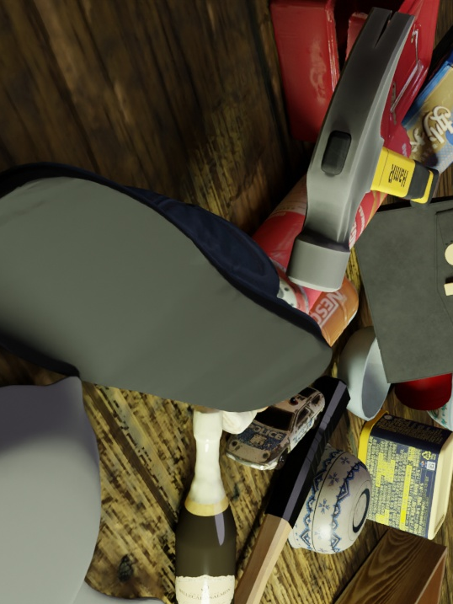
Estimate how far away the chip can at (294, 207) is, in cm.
63.1
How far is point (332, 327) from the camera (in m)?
0.594
